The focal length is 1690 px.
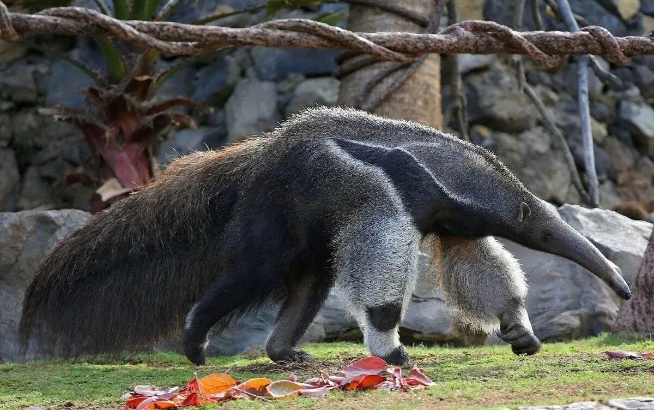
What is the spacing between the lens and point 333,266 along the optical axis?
1046 centimetres

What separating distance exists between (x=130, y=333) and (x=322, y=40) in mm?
2386

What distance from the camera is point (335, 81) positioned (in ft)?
73.2

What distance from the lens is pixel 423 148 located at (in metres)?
10.6

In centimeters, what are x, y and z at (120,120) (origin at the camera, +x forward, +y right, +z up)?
(1695, -208, 84)

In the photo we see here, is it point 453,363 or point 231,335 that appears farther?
point 231,335

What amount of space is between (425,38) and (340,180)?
3.32ft

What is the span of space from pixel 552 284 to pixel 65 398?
7.02m

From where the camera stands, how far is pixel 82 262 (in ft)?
35.5

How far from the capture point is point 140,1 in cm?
1733

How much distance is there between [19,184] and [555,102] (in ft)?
25.6

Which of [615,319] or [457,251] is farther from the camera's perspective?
[615,319]

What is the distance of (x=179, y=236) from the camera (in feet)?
36.4

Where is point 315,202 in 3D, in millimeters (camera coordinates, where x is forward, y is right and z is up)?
(10437, -69, 17)

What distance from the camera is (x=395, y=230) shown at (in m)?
9.95

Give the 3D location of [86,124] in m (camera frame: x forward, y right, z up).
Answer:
(16.77, -2.39, 0.80)

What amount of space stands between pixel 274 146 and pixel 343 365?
1.56m

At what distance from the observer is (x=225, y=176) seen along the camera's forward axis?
11250 mm

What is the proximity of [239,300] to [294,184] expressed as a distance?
80 centimetres

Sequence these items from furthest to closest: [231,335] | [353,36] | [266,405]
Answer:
[231,335]
[353,36]
[266,405]

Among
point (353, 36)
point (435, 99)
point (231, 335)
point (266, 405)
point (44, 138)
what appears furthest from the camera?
point (44, 138)

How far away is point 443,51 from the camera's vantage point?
10.3 meters
